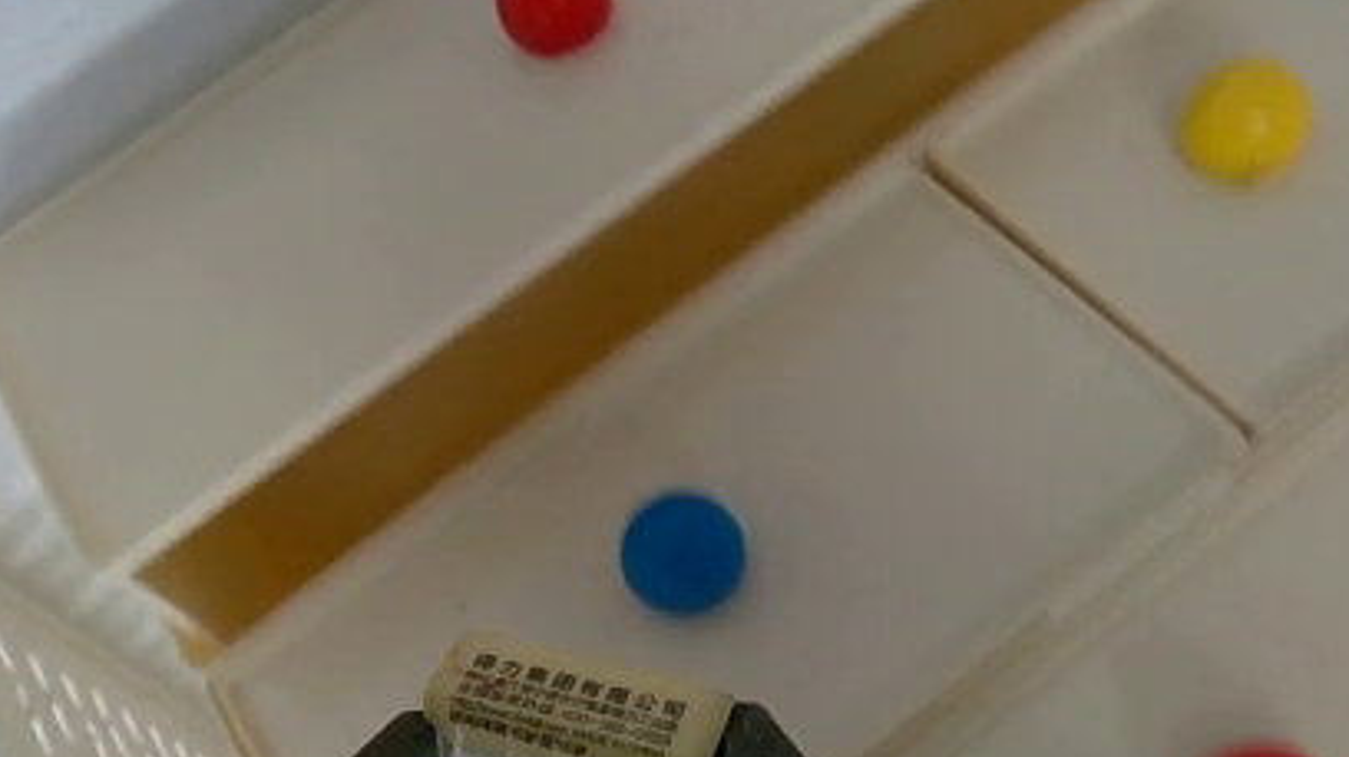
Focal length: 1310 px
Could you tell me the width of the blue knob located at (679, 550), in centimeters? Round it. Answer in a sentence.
The real width of the blue knob located at (679, 550) is roughly 2 centimeters.

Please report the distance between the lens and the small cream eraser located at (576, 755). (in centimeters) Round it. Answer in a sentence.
Along the camera's viewing axis, the small cream eraser located at (576, 755) is 13 centimeters out.

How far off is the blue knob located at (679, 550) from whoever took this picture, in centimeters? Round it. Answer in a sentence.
The distance between the lens and the blue knob located at (679, 550) is 20 centimeters.

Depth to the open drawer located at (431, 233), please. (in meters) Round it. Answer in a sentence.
The depth of the open drawer located at (431, 233) is 0.20 meters.

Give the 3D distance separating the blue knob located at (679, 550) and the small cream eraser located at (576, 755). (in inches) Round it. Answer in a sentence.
The estimated distance from the small cream eraser located at (576, 755) to the blue knob located at (679, 550) is 3 inches.

